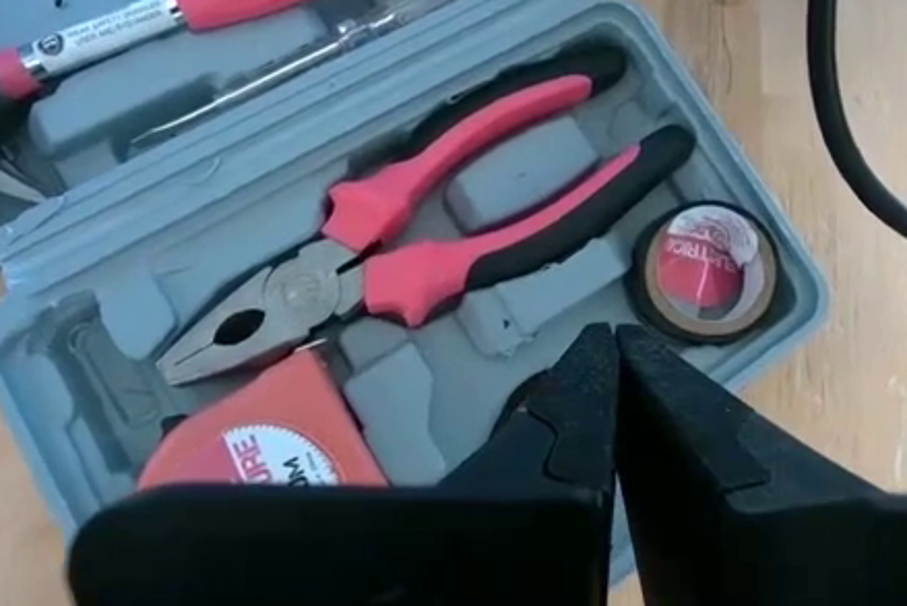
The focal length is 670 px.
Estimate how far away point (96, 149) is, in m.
0.184
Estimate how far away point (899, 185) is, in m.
0.243
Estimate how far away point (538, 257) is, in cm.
19.0
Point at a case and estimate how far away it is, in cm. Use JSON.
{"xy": [170, 218], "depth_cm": 17.4}
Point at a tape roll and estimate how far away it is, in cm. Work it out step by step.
Location: (703, 278)
Endpoints: (635, 256), (776, 288)
Size in pixels = √((776 − 635)² + (288 − 256)²) = 145 px
Actual size ≈ 4.3 cm
Distance from the camera = focal length × actual size ÷ size in pixels = 670 × 4.3 ÷ 145 = 19.9 cm
